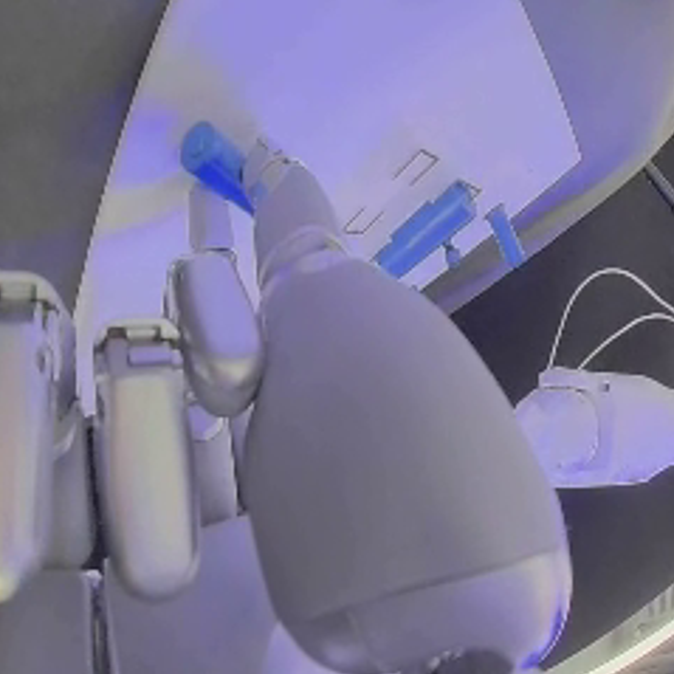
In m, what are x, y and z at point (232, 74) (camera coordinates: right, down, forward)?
(-0.029, -0.060, 0.095)

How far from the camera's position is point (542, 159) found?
26.3 cm

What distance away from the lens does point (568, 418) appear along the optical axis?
0.36 metres

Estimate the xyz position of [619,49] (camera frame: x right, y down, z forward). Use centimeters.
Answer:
(18.4, -13.8, 17.7)

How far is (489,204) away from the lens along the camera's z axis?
0.29 m

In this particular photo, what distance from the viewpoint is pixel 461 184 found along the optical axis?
0.18 metres

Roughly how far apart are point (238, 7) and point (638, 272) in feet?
2.66

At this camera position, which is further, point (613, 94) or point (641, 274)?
point (641, 274)

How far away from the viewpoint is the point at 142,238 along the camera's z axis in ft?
0.45

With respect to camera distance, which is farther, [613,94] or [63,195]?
[613,94]

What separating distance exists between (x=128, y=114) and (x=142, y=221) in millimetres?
44

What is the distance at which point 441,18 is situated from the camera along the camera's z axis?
0.11 meters

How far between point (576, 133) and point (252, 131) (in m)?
0.27

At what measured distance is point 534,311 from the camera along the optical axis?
29.48 inches

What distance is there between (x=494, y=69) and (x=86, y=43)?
0.16m

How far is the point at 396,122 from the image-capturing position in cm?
14.9

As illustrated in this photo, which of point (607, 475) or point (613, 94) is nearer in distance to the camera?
point (613, 94)
